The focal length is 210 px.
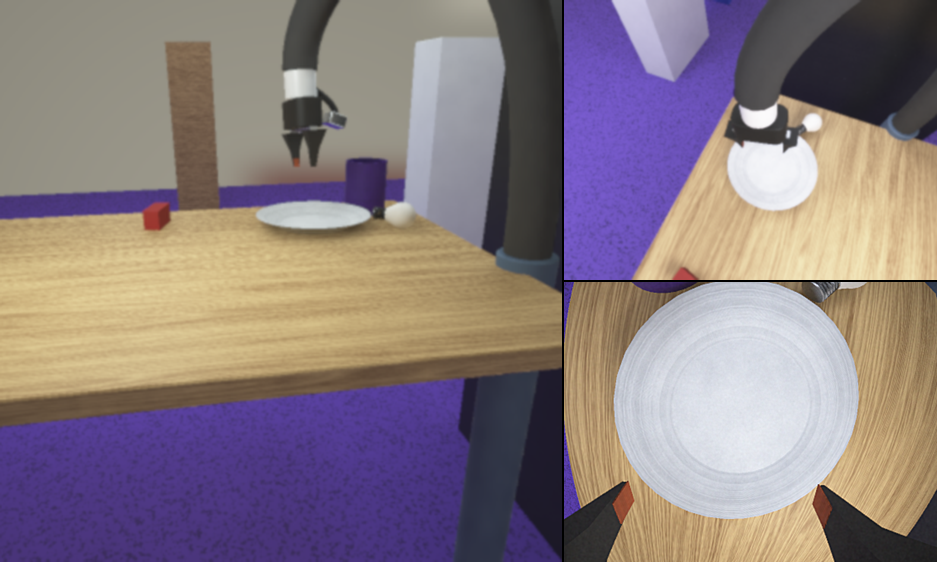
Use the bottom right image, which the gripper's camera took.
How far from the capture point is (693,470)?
202 mm

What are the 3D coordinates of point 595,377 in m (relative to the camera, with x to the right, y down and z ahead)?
(-0.145, -0.042, 0.157)

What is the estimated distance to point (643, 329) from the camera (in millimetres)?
135

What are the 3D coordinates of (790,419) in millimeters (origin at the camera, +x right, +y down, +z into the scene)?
(41, -2, 210)

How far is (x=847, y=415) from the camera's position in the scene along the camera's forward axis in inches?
8.08

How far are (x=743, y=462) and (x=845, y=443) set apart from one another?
0.113m

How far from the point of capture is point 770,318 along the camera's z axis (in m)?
0.165

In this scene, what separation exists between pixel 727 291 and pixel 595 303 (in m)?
0.124

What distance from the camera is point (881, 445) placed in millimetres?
263

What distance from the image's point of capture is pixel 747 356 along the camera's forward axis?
7.09 inches

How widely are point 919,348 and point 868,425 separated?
148 millimetres

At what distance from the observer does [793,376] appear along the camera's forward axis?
0.641 ft

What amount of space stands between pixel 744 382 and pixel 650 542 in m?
0.250

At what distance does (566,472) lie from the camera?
0.859 metres

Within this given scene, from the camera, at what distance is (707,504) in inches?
8.14

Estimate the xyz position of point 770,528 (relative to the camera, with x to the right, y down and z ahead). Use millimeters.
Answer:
(31, 149, 268)
